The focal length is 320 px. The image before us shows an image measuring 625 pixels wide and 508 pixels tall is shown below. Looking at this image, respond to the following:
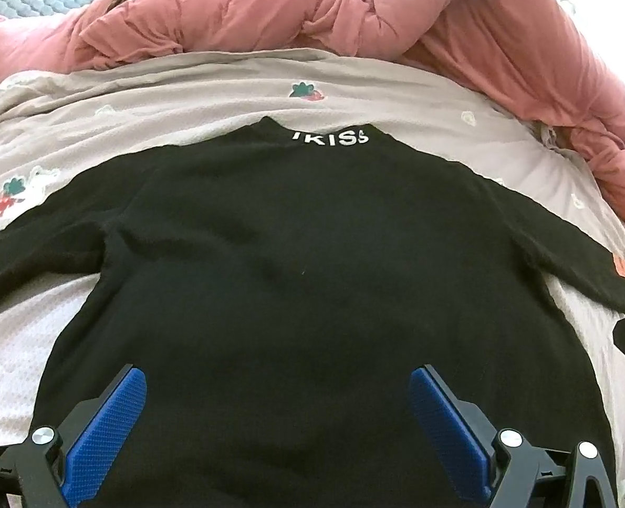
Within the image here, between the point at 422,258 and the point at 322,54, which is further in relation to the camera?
the point at 322,54

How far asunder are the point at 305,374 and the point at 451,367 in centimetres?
9.8

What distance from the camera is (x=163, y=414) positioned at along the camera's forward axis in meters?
0.14

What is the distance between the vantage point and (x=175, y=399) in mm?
150

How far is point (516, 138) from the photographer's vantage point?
0.49 metres

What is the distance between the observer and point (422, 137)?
410mm

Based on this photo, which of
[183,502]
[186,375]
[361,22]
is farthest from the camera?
[361,22]

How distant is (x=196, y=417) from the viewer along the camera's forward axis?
0.477 feet

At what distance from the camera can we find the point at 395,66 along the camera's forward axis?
511 mm

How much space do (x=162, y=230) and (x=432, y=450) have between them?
0.807ft

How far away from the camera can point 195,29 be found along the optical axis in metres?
0.43

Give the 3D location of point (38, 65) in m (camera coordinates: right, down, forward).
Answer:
(-0.530, -0.406, 0.390)

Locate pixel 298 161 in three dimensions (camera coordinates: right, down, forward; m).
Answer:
(-0.013, -0.096, 0.324)

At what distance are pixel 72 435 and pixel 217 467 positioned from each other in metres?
0.09

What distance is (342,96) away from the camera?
1.509 ft

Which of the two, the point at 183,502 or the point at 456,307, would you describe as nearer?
the point at 183,502

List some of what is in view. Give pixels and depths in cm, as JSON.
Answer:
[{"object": "black long-sleeved sweater", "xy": [302, 272], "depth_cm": 22.8}]

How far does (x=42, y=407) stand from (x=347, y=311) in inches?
7.97
